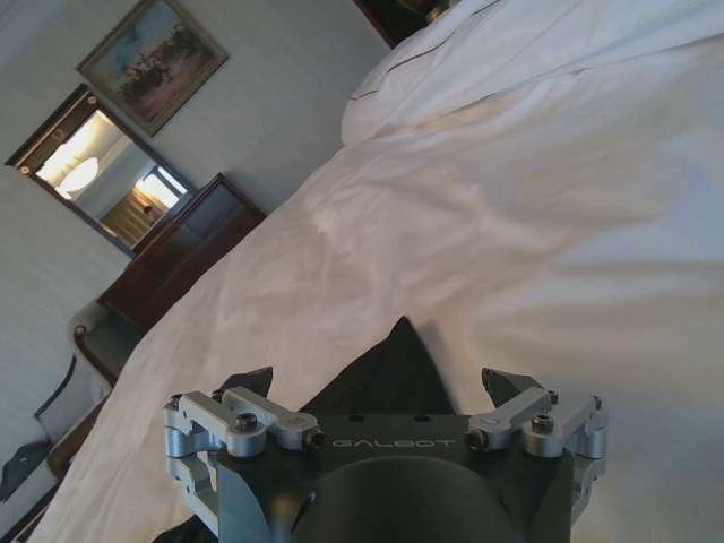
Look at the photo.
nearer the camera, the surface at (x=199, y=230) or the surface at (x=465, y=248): The surface at (x=465, y=248).
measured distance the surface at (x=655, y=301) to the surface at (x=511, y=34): 0.42 meters.
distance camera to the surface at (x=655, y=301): 0.21 meters.
